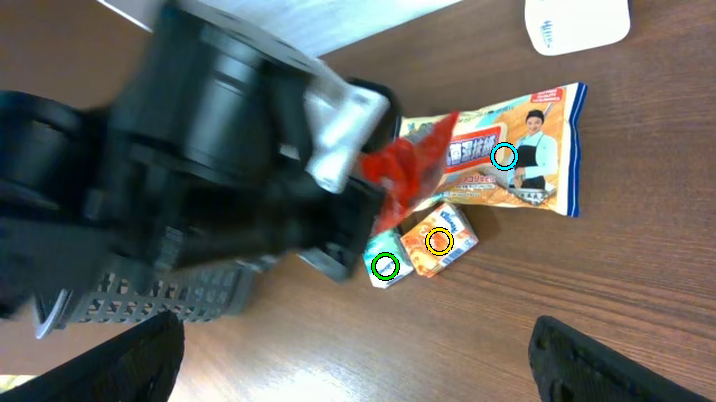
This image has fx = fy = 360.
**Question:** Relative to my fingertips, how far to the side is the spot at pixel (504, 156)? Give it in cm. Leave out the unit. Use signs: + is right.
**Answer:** 15.3

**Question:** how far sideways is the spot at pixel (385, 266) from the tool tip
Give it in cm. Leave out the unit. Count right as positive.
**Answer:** 3.5

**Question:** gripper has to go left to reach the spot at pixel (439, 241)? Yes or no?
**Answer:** No

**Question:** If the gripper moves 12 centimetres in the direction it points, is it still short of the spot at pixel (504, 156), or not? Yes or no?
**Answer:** Yes

